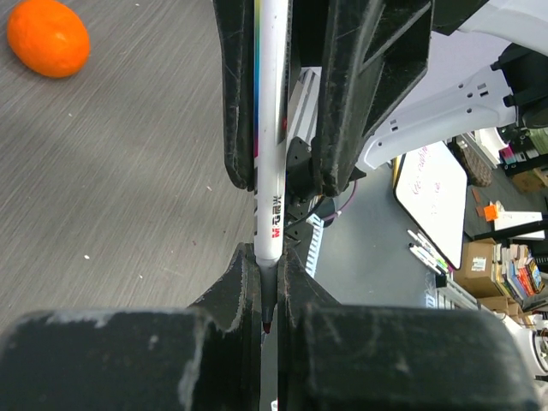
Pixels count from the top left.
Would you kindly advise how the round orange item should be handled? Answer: Gently, without squeezing it hard
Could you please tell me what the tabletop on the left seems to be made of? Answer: Wood or wood-look laminate
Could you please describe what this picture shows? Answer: A wrist-camera view shows a slim white pen-like object between black gripper fingers above a grey-brown tabletop, with an orange fruit-like item at the upper left and white robot arm parts, a whiteboard and boxes of books to the right.
Which has the larger depth value, pixel [531, 122] or the white marker @ [271, 128]? Use a full sentence. Answer: Seen from the camera, of pixel [531, 122] and the white marker @ [271, 128] the further one is pixel [531, 122].
